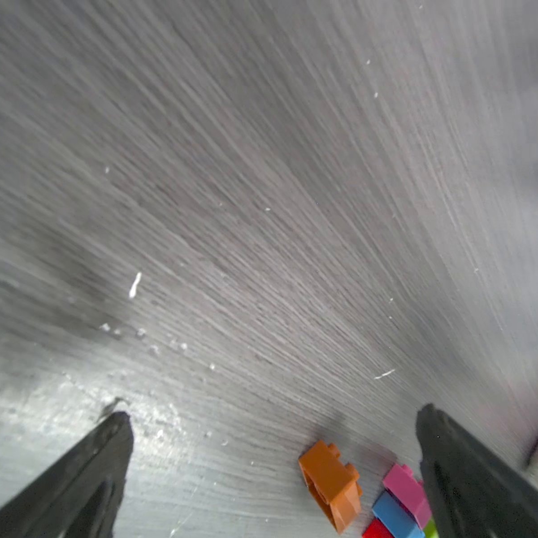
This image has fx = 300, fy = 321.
camera-frame move from the orange plastic brick near 331,479 to the pink brick near 399,483: 2.9in right, 2.2in down and 3.0in forward
The correct sideways move for the gripper to avoid the blue brick near 396,516 is to the left.
